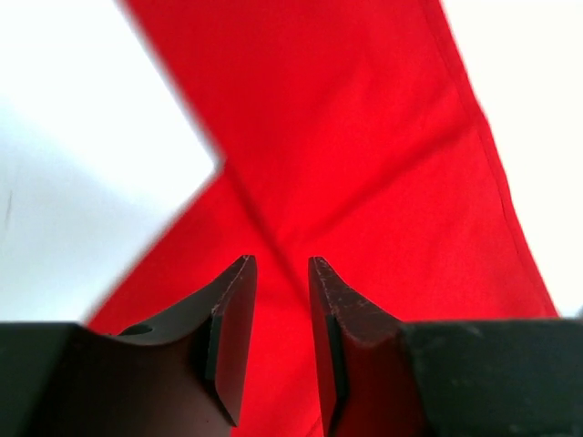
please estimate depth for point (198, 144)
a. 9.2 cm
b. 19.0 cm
b
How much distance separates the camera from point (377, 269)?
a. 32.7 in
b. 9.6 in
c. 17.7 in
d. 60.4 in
b
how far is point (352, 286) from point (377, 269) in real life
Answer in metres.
0.022 m
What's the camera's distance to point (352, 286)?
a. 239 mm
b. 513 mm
a
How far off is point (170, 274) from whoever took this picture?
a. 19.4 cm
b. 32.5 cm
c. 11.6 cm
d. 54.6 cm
a
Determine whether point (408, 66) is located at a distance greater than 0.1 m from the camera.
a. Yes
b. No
a
